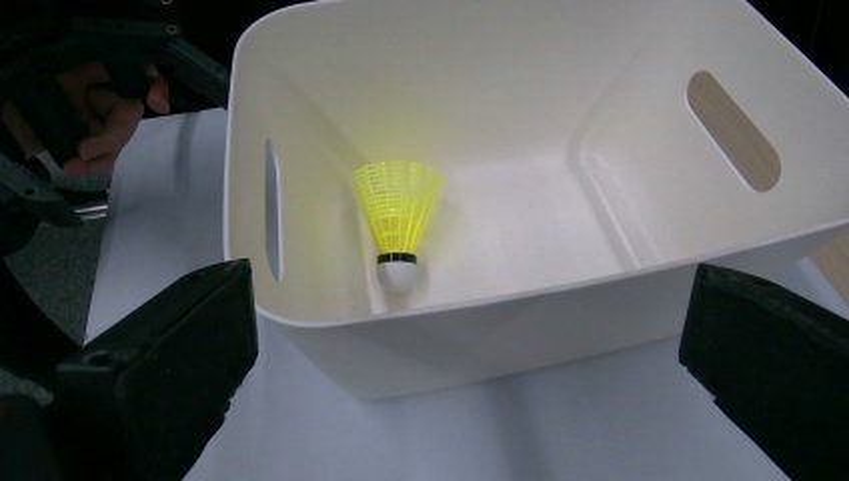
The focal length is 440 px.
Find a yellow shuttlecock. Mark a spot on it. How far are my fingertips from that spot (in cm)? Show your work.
Where the fingertips would meet: pixel (458, 265), depth ≈ 11.2 cm
Yellow shuttlecock: pixel (397, 185), depth ≈ 28.7 cm
Forward = object depth − fingertip depth = 28.7 − 11.2 = 17.5 cm
Right of the fingertips ≈ -2.6 cm
Down from the fingertips ≈ -4.3 cm
Distance = √(forward² + right² + down²) = √(17.5² + (-2.6)² + (-4.3)²) = 18.2 cm
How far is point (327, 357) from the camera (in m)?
0.177
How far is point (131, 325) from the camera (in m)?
0.061
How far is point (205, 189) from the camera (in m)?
0.352
